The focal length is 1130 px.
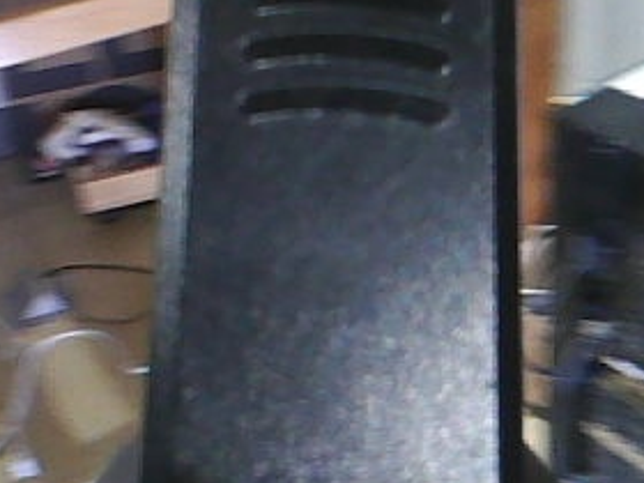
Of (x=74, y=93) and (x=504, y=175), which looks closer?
(x=504, y=175)

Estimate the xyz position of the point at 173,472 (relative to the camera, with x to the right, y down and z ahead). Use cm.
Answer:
(-1.2, 1.9, 9.5)

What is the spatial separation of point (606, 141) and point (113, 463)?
1.013 metres

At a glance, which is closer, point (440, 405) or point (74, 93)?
point (440, 405)

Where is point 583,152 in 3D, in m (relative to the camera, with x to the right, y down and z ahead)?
(0.253, -0.086, 1.100)

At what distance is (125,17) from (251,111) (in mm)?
1168

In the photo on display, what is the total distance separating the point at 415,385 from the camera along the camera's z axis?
10.0cm

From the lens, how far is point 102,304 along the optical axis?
1.882 metres

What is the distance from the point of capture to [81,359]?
69.30 inches

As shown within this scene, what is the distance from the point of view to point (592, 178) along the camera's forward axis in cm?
110.4

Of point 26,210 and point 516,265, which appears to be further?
point 26,210

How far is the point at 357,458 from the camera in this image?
0.097 metres

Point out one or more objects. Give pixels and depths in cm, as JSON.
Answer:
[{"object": "stapler", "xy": [332, 320], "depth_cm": 10.2}]

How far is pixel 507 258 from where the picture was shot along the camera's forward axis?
0.105 meters

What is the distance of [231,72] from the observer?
11.1 cm

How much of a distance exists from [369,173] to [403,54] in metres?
0.014

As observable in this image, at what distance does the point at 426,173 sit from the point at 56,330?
1.787 metres

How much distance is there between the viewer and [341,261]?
0.104 m
